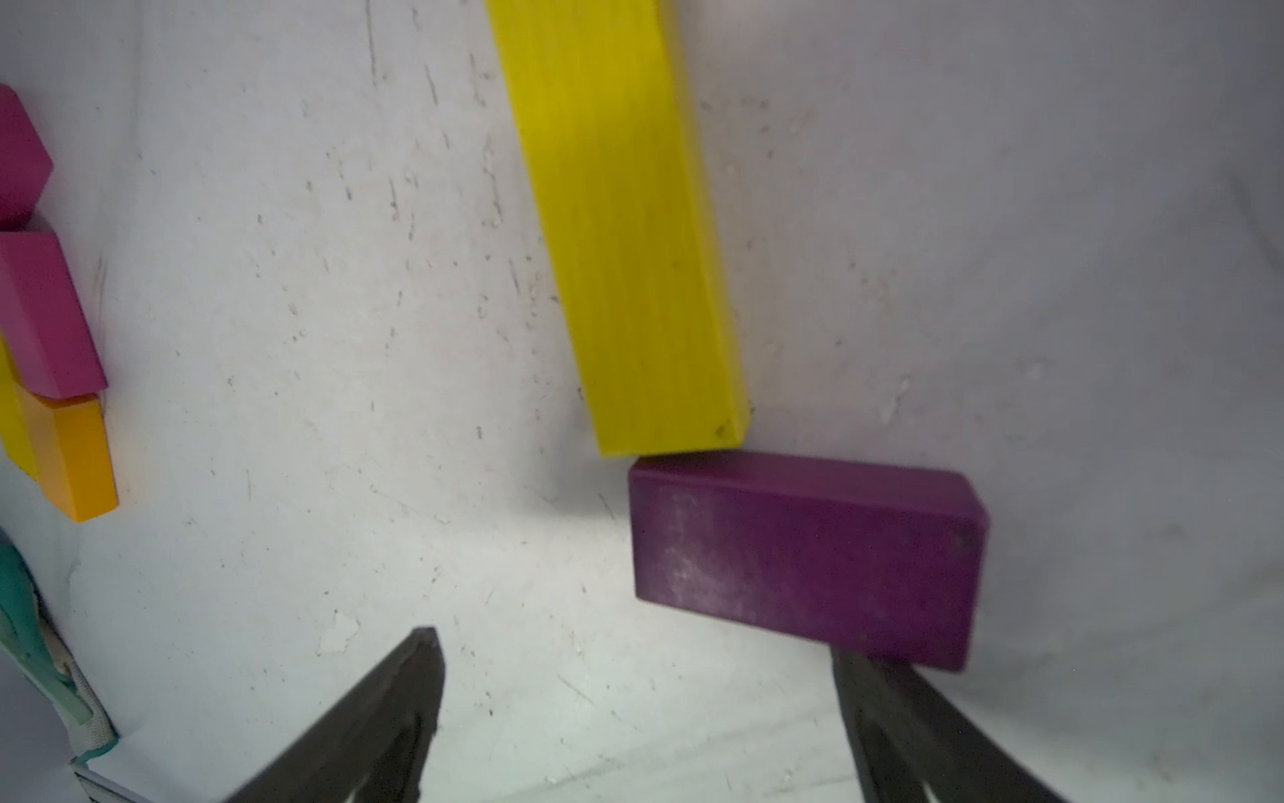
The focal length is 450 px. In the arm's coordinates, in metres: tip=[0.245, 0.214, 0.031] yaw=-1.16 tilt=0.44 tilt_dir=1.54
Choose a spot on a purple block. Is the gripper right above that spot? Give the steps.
Purple block: pixel (807, 555)
Spot straight below the gripper: (667, 591)
Error right in the picture: about 0.031 m
Error up in the picture: about 0.028 m
Picture right, in the arm's axes = (cos(yaw), sin(yaw)) = (cos(-1.16), sin(-1.16)) = (0.399, -0.917)
Picture up, in the arm's axes = (-sin(yaw), cos(yaw)) = (0.917, 0.399)
Move = error right * picture right + error up * picture up = 0.031 * (0.399, -0.917) + 0.028 * (0.917, 0.399) = (0.038, -0.017) m
New position = tip + move = (0.245, 0.214) + (0.038, -0.017) = (0.283, 0.197) m
Distance to move = sqrt(0.038^2 + (-0.017)^2) = 0.042 m
Lined up (within 0.02 m)? 0.042 >= 0.02, so no
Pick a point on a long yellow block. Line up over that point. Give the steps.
Long yellow block: pixel (626, 243)
Spot straight below the gripper: (667, 591)
Error right in the picture: about -0.004 m
Error up in the picture: about 0.077 m
Picture right, in the arm's axes = (cos(yaw), sin(yaw)) = (cos(-1.16), sin(-1.16)) = (0.399, -0.917)
Picture up, in the arm's axes = (-sin(yaw), cos(yaw)) = (0.917, 0.399)
Move = error right * picture right + error up * picture up = -0.004 * (0.399, -0.917) + 0.077 * (0.917, 0.399) = (0.069, 0.034) m
New position = tip + move = (0.245, 0.214) + (0.069, 0.034) = (0.314, 0.248) m
Distance to move = sqrt(0.069^2 + 0.034^2) = 0.077 m
Lined up to begin with (within 0.02 m)? 0.077 >= 0.02, so no
